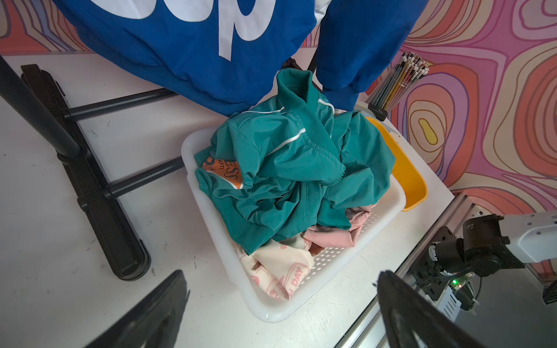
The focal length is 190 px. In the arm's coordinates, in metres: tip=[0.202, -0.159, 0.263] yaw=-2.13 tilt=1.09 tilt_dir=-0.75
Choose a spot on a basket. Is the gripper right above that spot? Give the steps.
Basket: at (271, 313)
Going straight down, the gripper lands at: (222, 301)
Offset right in the picture ≈ 0.043 m
Offset up in the picture ≈ -0.013 m
Picture right, in the arm's axes = (cos(yaw), sin(yaw)) = (cos(-2.13), sin(-2.13)) = (-0.531, -0.848)
Picture up, in the arm's axes = (-sin(yaw), cos(yaw)) = (0.848, -0.531)
Move = offset right * picture right + offset up * picture up = 0.043 * (-0.531, -0.848) + (-0.013) * (0.848, -0.531) = (-0.034, -0.030) m
New position = tip + move = (0.202, -0.159) + (-0.034, -0.030) = (0.168, -0.189) m
Distance to move = sqrt((-0.034)^2 + (-0.030)^2) = 0.045 m
Lined up (within 0.02 m)? 0.045 >= 0.02, so no
